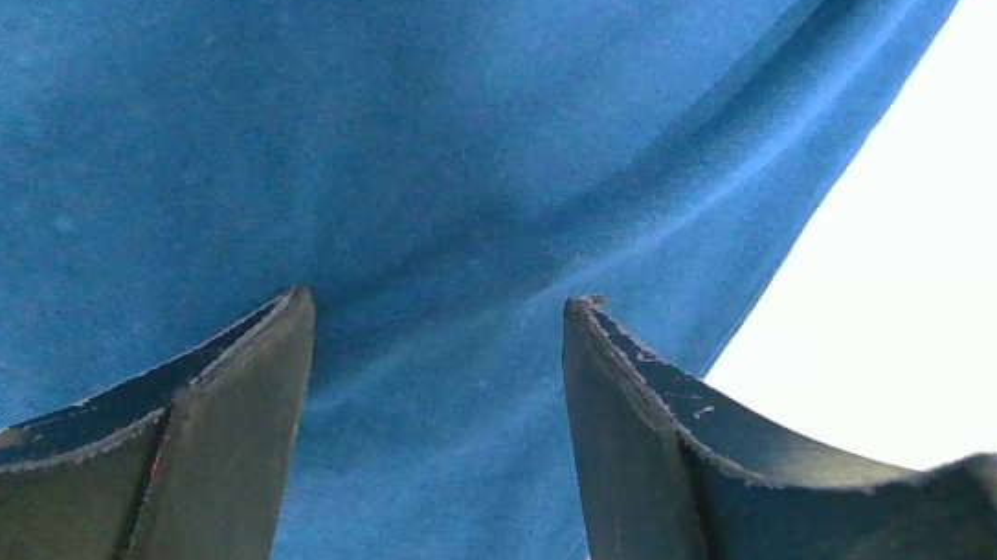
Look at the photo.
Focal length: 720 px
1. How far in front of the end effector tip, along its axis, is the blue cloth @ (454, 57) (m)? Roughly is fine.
roughly 0.04 meters
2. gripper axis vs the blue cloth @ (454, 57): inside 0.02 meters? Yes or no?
no
